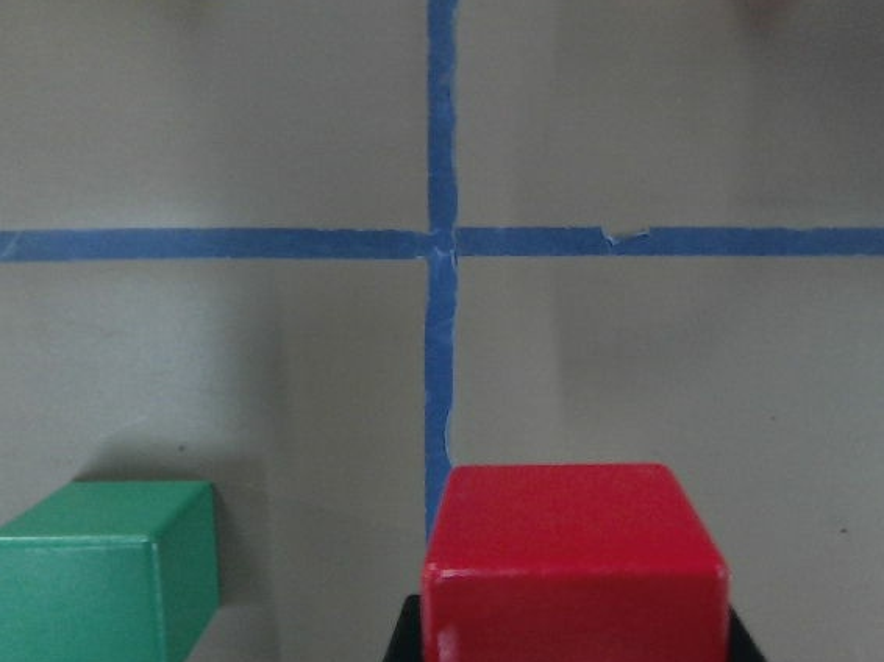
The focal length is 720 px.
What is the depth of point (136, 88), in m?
0.228
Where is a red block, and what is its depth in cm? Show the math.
Pixel: (578, 578)
Edge pixels: (422, 604), (727, 604)
Apparent span = 727 - 422 = 305 px
Physical span ≈ 5.3 cm
Distance from the camera = focal length · physical span / apparent span = 720 · 5.3 / 305 = 12.5 cm
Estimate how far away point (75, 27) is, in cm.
22.3
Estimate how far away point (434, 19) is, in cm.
23.1
